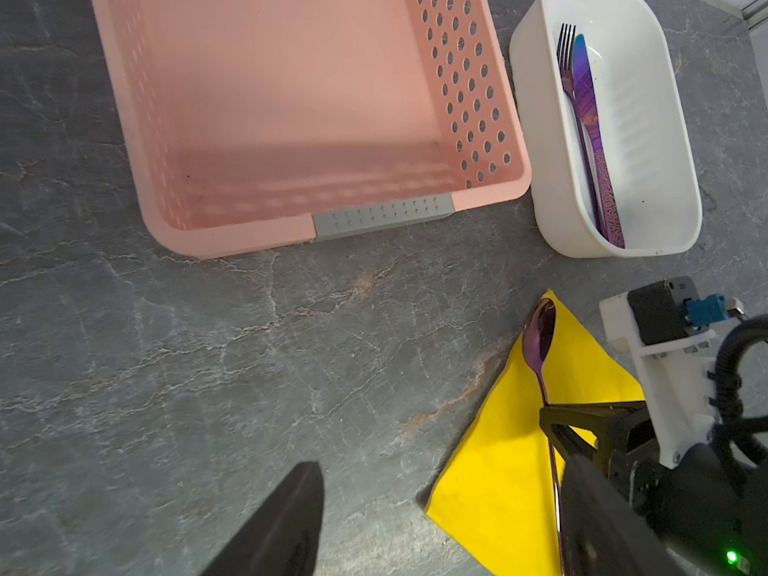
> Which way should the camera turn, right or left, for the white tub at pixel (646, 141) to leave the frame before whatever is at the centre of the current view does?
left
> Moving sideways at a steady speed, the white tub at pixel (646, 141) would exit the picture slowest by heading which way, left or right?
left
